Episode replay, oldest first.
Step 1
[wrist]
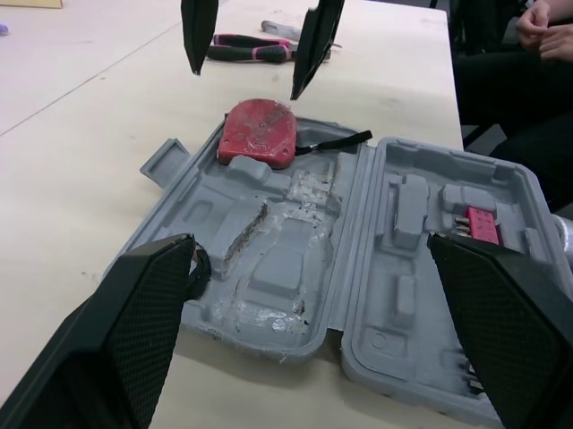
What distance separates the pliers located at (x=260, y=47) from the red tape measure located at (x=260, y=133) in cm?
23

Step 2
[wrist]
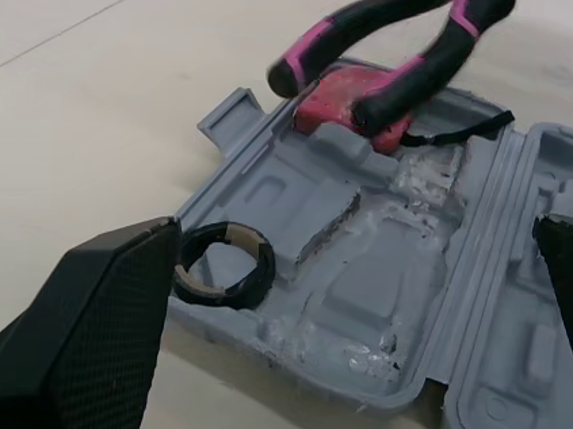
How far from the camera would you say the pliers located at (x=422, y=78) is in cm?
17

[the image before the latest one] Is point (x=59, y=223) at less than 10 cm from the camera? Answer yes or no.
No.

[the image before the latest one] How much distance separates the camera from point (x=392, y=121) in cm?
35

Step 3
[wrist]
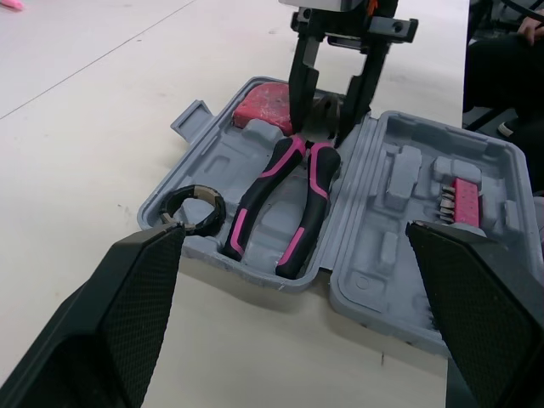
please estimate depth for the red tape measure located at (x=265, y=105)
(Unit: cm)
29

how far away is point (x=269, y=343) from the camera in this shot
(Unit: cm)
18

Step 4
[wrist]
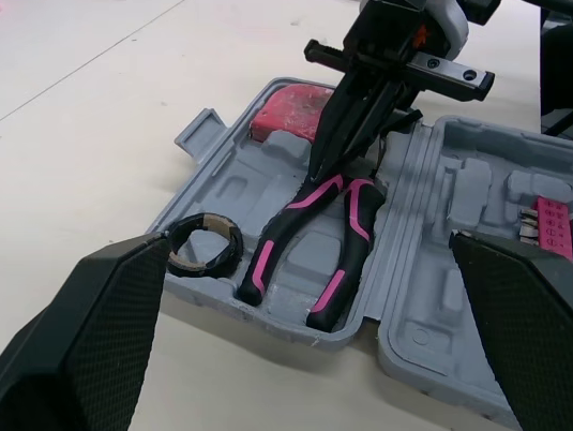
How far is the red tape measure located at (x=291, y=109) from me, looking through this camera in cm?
30

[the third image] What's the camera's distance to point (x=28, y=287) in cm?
20

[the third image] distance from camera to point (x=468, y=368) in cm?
7

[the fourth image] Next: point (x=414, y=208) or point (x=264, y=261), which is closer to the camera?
point (x=264, y=261)

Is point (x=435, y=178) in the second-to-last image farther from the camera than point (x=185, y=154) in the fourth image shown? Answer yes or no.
No.

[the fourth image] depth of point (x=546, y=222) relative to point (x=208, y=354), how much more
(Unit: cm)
4

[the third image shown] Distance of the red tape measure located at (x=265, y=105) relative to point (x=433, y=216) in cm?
16

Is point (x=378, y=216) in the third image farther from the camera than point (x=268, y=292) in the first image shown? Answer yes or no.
Yes.

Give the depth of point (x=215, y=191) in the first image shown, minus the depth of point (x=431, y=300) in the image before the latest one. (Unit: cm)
16

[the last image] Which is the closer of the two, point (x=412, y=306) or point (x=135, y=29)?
point (x=412, y=306)

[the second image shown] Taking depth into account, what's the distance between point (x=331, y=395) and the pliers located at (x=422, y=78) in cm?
11

